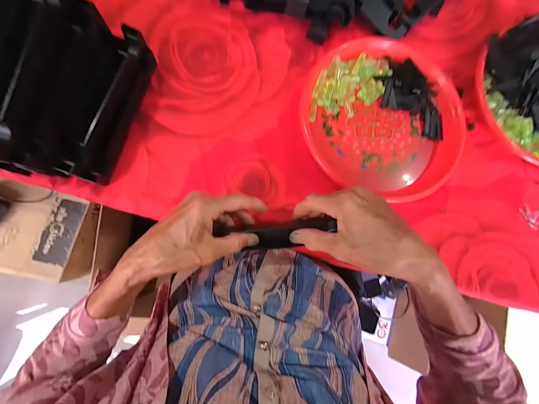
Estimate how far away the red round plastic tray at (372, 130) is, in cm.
37.8
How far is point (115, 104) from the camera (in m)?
0.314
